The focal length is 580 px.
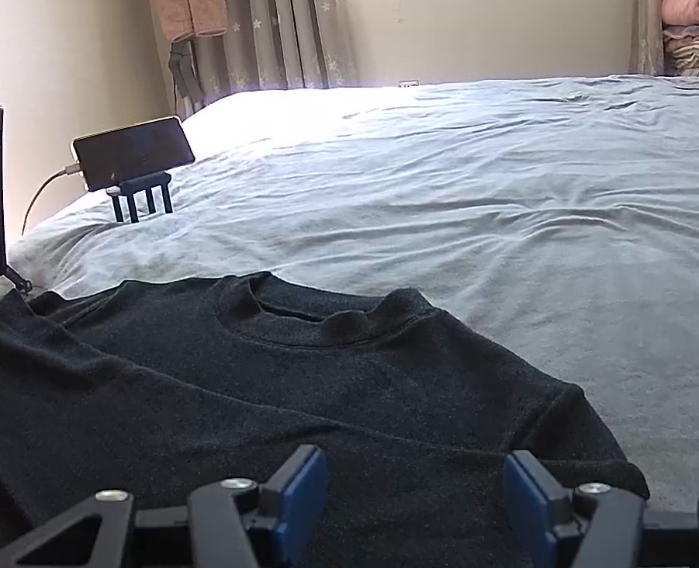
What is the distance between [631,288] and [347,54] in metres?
2.124

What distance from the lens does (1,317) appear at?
0.426 metres

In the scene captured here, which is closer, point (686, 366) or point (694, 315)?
point (686, 366)

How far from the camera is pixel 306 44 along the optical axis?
2.176 meters

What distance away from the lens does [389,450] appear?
0.255 metres

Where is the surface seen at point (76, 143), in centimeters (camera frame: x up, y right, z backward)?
(18.1, -35.1, -66.3)

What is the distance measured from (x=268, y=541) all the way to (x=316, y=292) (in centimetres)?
32.5

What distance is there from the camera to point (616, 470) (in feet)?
0.674

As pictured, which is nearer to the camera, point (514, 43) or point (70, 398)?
point (70, 398)

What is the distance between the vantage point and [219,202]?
712 mm

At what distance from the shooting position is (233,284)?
43.5 cm

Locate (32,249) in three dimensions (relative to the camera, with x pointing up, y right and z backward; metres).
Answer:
(0.047, -0.392, -0.634)

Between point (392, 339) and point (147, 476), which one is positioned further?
point (392, 339)

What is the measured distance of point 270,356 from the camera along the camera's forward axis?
0.346 meters

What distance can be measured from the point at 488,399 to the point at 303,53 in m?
2.170

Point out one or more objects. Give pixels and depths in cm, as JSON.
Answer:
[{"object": "grey bed", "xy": [638, 240], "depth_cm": 42.5}, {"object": "dark sweater", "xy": [251, 396], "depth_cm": 31.4}, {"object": "small blue stand", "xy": [140, 185], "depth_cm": 69.3}]

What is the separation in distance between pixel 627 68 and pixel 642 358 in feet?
7.533

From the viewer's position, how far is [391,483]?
0.780ft
